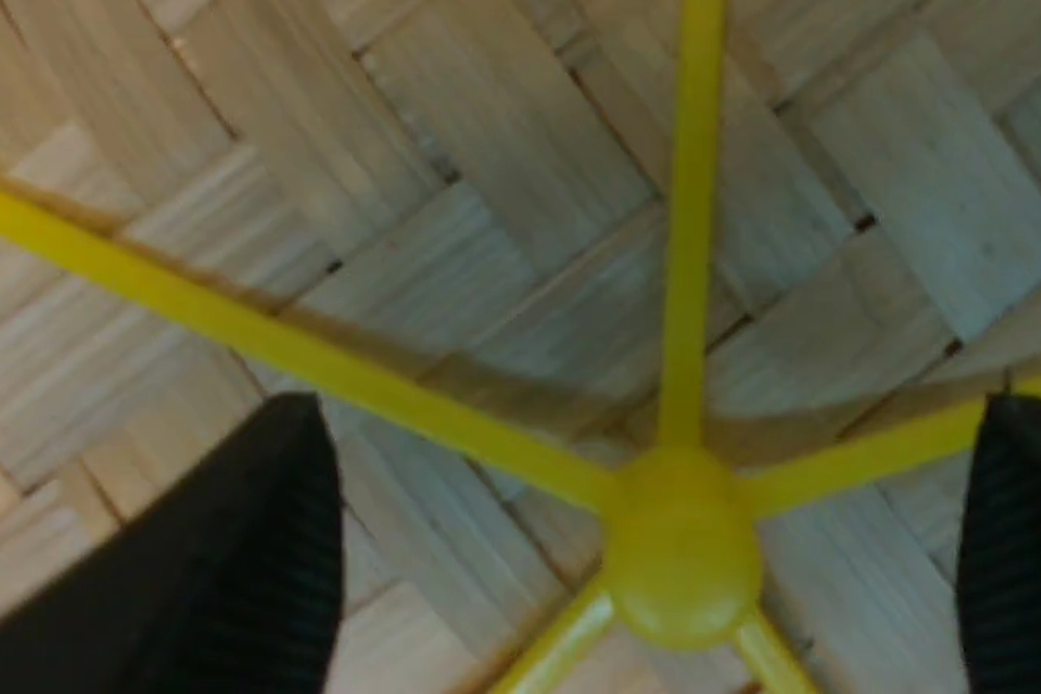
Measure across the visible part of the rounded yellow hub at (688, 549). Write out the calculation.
True size ~ 1.4 cm
Edge pixels: (606, 549), (759, 549)
Size in the image = 759 - 606 = 153 px
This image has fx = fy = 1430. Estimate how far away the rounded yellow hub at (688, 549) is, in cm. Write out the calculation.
Depth = focal length * true size / size in the image = 1430 * 1.4 / 153 = 13.1 cm
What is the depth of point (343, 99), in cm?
14.1
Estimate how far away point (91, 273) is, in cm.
14.3
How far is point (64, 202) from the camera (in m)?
0.144
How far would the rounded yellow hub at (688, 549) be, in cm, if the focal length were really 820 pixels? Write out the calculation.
Depth = focal length * true size / size in the image = 820 * 1.4 / 153 = 7.5 cm
